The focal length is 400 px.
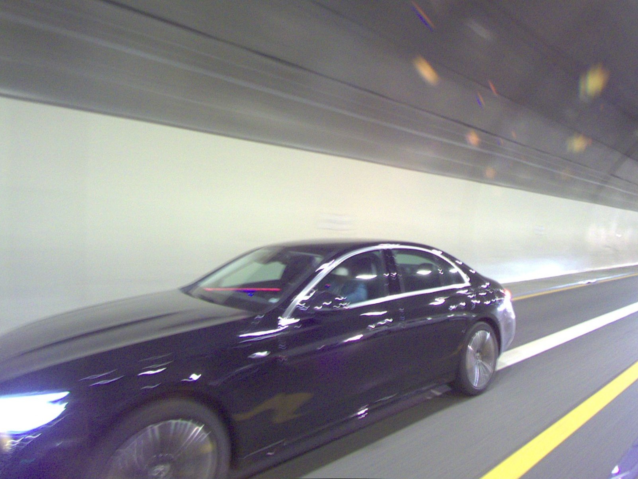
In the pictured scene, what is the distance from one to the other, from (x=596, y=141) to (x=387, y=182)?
10125 millimetres

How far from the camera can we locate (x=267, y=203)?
7368 millimetres

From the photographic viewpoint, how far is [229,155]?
6.75m

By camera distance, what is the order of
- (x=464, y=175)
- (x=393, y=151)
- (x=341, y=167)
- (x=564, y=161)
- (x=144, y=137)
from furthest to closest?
1. (x=564, y=161)
2. (x=464, y=175)
3. (x=393, y=151)
4. (x=341, y=167)
5. (x=144, y=137)

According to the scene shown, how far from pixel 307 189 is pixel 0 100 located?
15.3ft

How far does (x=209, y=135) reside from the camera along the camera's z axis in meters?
6.47

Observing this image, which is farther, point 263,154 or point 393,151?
point 393,151

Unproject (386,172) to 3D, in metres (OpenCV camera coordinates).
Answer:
(1.54, -1.47, 8.96)

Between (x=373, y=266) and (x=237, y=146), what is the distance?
4.11 meters

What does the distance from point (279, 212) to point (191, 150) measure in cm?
195

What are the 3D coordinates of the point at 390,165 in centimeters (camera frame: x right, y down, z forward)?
(164, -163, 897)

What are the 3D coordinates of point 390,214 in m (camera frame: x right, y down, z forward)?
(1.71, -0.58, 9.39)

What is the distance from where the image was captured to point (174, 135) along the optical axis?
6155 mm

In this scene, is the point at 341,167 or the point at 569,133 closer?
the point at 341,167

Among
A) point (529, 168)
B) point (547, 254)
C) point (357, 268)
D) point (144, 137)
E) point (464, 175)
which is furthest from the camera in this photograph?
point (547, 254)

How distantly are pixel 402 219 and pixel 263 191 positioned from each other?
3.92 meters

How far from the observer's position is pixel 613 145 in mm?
14981

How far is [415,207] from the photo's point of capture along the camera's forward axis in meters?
9.92

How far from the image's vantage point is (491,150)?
11.0 metres

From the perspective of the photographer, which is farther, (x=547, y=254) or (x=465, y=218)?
(x=547, y=254)

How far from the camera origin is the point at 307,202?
25.9 feet

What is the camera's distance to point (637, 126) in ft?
48.2

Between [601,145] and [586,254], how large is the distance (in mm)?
4943
